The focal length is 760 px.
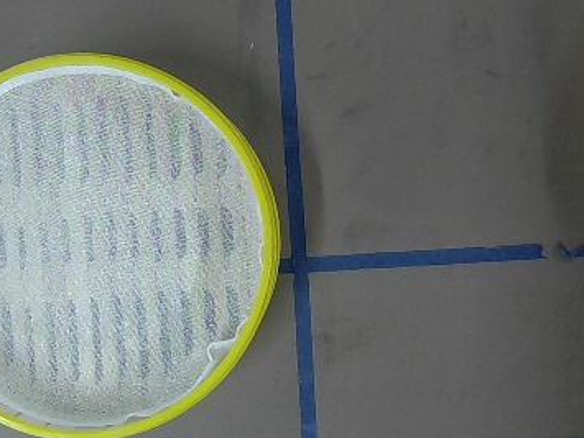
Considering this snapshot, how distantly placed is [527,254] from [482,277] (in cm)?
3.2

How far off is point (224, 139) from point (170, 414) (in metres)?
0.160

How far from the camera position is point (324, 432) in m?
0.492

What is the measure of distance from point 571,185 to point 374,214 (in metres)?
0.127

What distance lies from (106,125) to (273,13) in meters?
0.130

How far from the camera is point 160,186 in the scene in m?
0.454

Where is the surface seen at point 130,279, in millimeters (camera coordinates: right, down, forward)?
(-98, 36, 459)

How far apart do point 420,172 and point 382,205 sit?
0.032 meters

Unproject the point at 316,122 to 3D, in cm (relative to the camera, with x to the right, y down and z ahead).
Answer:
(1.6, -6.2, 48.4)

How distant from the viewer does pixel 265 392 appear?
490mm

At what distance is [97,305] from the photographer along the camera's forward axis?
1.503 feet

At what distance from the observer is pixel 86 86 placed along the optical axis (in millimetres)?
432

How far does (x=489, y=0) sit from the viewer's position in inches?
19.09

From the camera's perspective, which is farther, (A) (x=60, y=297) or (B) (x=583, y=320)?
(B) (x=583, y=320)

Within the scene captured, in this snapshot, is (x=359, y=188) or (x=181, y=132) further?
(x=359, y=188)

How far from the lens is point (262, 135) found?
48.4cm

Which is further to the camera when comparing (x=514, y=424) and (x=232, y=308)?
(x=514, y=424)

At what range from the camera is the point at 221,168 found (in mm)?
450

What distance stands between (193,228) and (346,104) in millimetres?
126

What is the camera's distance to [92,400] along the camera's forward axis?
17.97 inches

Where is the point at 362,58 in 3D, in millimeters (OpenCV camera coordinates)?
(45, -103, 484)
